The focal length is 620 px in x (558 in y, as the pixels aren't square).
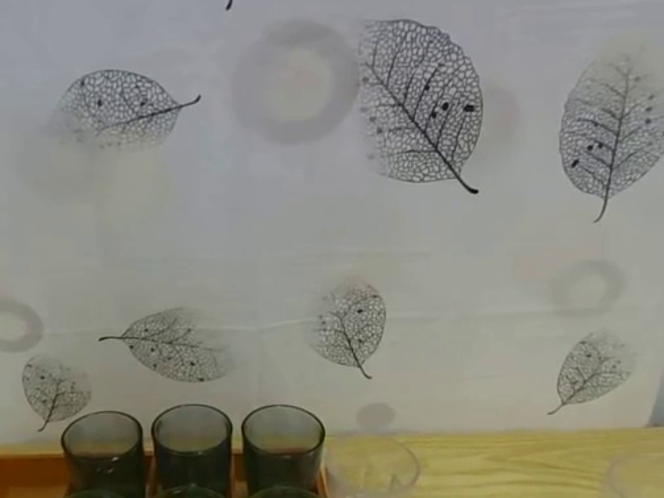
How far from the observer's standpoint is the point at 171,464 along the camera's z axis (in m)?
0.56

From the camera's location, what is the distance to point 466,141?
0.59 meters

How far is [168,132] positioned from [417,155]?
21.5 cm

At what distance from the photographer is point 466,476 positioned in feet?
2.28

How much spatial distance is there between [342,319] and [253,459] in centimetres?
18.9

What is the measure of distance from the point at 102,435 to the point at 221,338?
163mm

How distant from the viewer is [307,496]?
531mm

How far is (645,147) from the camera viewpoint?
631 mm

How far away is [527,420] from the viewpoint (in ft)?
2.44

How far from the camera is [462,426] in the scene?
740 mm

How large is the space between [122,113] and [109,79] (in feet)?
0.10

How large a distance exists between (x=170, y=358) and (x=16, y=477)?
23.2 centimetres

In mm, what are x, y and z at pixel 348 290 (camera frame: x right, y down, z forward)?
(16, 46, 640)

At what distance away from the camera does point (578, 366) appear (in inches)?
28.57

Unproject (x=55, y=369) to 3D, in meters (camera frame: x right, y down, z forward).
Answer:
(-0.297, 0.143, 0.624)

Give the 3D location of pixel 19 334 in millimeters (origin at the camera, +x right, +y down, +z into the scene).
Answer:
(-320, 94, 591)

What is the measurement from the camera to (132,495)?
21.20 inches
